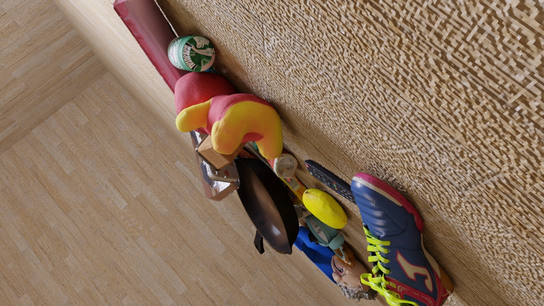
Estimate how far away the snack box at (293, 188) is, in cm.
83.7
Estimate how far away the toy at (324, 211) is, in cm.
69.0
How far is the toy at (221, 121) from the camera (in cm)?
60.7
